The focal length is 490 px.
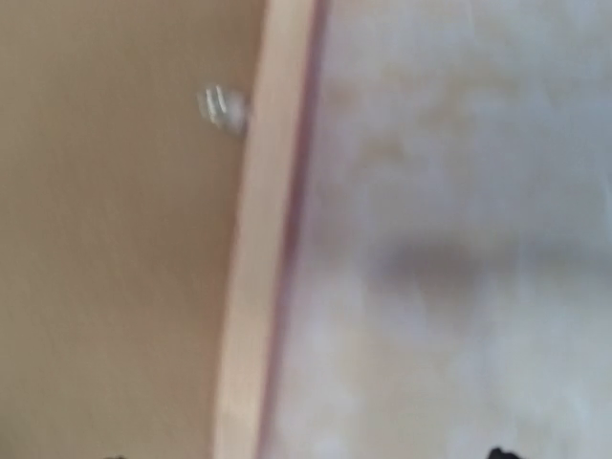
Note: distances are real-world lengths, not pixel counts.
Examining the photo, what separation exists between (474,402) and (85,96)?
0.173m

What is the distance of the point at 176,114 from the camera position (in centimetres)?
15.4

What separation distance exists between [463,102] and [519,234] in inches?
2.00

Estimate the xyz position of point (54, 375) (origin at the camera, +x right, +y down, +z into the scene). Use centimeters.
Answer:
(-8.6, 5.1, 15.6)

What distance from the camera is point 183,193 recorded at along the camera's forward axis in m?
0.154

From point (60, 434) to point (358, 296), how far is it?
0.384 feet

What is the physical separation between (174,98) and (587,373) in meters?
0.179

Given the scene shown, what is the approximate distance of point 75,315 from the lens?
0.507ft

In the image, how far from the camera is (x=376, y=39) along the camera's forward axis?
0.165m

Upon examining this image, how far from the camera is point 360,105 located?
0.537 ft

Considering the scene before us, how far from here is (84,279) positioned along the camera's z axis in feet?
0.507

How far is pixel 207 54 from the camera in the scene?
0.155 meters

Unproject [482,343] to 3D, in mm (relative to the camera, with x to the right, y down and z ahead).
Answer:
(64, 40, 164)

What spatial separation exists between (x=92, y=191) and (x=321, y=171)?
0.252 ft

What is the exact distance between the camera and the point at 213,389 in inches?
6.09

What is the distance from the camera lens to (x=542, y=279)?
0.164 meters

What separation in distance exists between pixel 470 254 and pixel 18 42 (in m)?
0.181

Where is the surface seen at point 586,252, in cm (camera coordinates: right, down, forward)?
(10.5, 0.8, 16.4)
